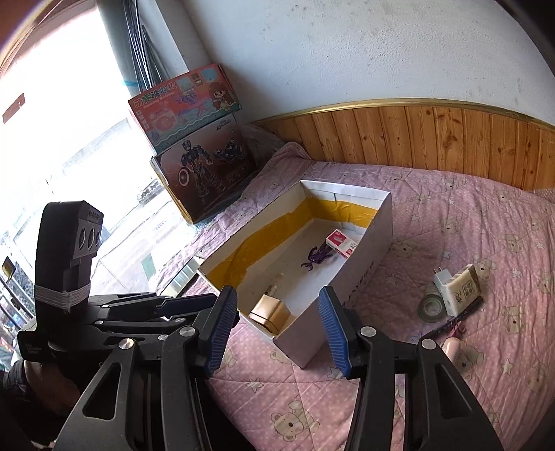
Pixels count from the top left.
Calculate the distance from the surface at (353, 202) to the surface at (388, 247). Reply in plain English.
Straight-line distance, the surface at (353, 202) to the surface at (388, 247): 11.5 cm.
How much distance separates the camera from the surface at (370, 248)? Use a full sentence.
The distance between the lens and the surface at (370, 248) is 30.5 cm.
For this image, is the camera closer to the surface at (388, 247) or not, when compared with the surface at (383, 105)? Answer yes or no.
yes
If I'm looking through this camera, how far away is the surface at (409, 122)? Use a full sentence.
The surface at (409, 122) has a depth from the camera of 48.2 cm.
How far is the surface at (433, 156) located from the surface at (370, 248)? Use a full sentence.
distance from the surface at (433, 156) to the surface at (370, 248) is roughly 46.8 cm
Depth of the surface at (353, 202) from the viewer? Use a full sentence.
The estimated depth of the surface at (353, 202) from the camera is 40.7 cm.
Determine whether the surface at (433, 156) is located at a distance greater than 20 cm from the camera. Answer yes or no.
yes
